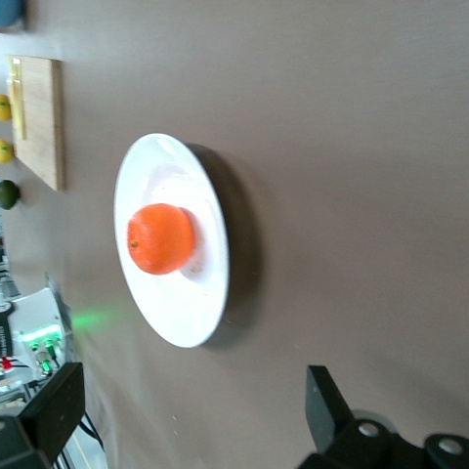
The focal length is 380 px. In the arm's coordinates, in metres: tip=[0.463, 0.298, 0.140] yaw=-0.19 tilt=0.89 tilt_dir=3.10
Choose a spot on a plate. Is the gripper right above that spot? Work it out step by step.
Plate: at (172, 293)
Where the gripper would land: (372, 291)
Gap right in the image ≈ -0.238 m
Gap up in the image ≈ -0.070 m
Image right, in the arm's axes = (cos(yaw), sin(yaw)) = (cos(-0.19), sin(-0.19)) = (0.982, -0.189)
Image up, in the arm's axes = (-sin(yaw), cos(yaw)) = (0.189, 0.982)
Move = gap right × image right + gap up × image up = -0.238 × (0.982, -0.189) + (-0.070) × (0.189, 0.982) = (-0.247, -0.024) m
New position = tip + move = (0.463, 0.298) + (-0.247, -0.024) = (0.216, 0.274) m
Distance to move = √((-0.247)² + (-0.024)²) = 0.248 m
Lined up (within 0.02 m)? 0.248 ≥ 0.02, so no
